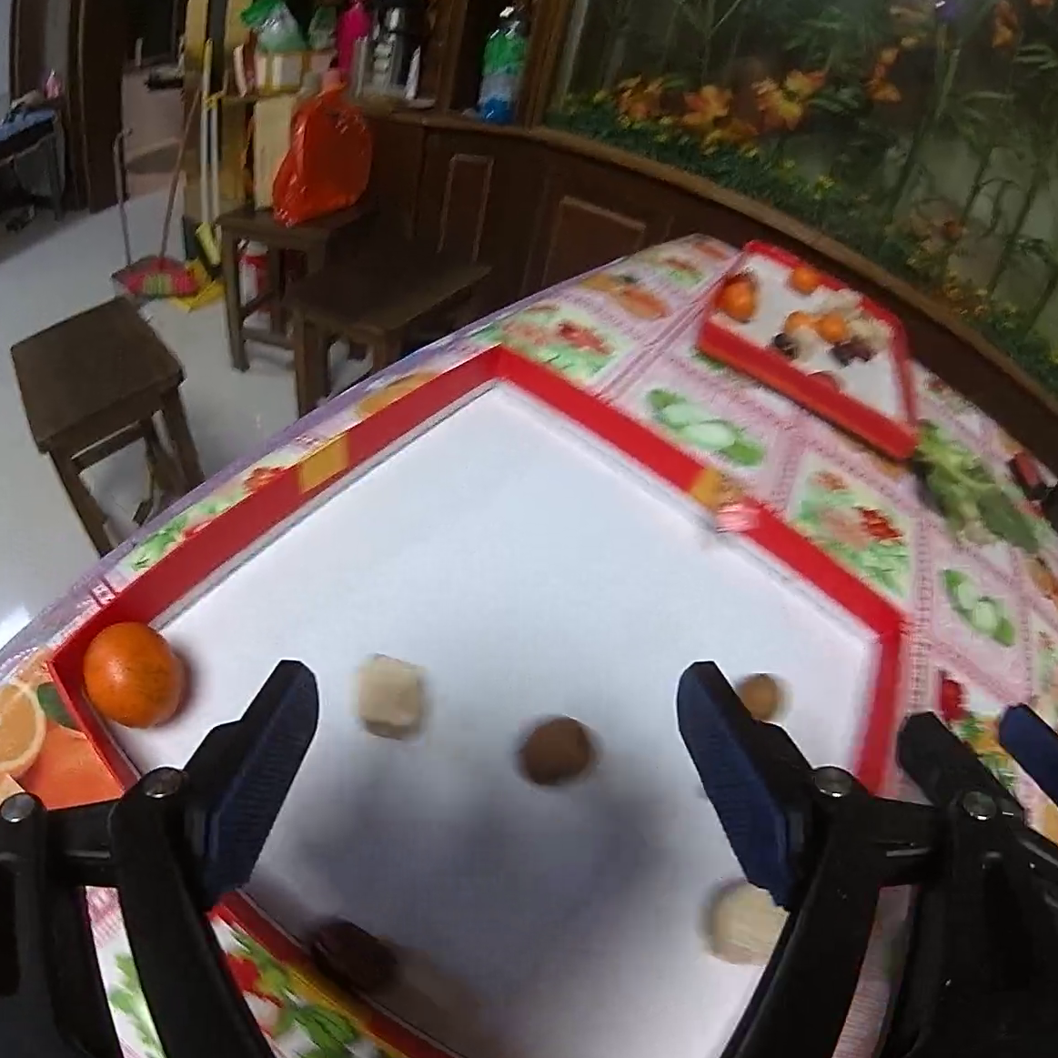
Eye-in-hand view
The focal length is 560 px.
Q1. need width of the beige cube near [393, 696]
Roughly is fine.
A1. 2 cm

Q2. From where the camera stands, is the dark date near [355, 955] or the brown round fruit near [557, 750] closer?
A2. the dark date

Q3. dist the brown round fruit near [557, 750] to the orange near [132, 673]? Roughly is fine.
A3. 13 cm

